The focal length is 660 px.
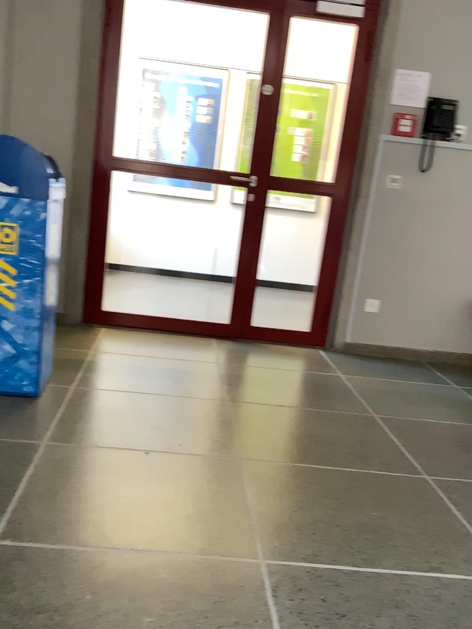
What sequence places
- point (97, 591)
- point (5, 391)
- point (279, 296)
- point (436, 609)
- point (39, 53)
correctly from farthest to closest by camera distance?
point (279, 296) → point (39, 53) → point (5, 391) → point (436, 609) → point (97, 591)

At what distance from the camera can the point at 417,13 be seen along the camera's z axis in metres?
4.12

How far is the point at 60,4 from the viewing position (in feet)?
12.9

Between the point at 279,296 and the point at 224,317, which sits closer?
the point at 224,317

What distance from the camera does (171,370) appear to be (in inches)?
137

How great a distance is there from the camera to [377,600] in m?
1.67

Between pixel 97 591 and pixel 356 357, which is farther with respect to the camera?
pixel 356 357

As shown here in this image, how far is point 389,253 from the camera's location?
4.40m

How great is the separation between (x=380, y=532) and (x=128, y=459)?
35.4 inches

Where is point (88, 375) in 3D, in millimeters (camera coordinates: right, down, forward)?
(-725, 304, 3204)

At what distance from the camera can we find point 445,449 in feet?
9.29

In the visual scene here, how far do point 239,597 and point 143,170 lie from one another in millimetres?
3167

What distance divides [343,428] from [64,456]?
1270 mm

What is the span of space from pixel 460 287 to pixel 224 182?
174cm

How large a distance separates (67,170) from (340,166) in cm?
174

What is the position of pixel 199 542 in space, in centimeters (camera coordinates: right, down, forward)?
(-10, 64, 184)

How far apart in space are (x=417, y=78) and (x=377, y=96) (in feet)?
0.89

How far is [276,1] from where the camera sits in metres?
4.06

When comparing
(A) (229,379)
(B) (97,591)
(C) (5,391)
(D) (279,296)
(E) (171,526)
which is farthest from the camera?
(D) (279,296)

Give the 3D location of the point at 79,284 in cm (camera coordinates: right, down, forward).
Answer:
(-102, -20, 424)

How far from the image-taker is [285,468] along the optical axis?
242 centimetres

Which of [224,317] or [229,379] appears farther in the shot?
[224,317]

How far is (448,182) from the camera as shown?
433cm
